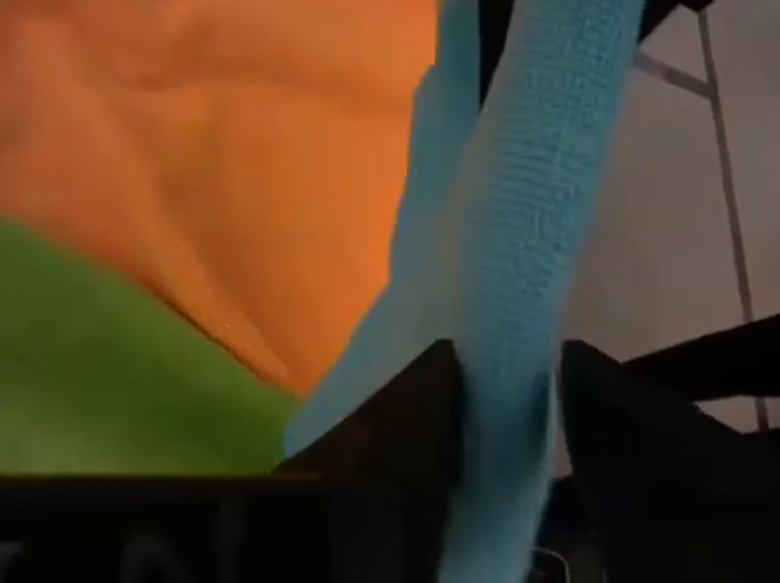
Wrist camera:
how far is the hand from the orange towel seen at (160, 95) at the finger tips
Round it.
8 inches
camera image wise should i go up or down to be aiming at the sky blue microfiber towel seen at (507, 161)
Up
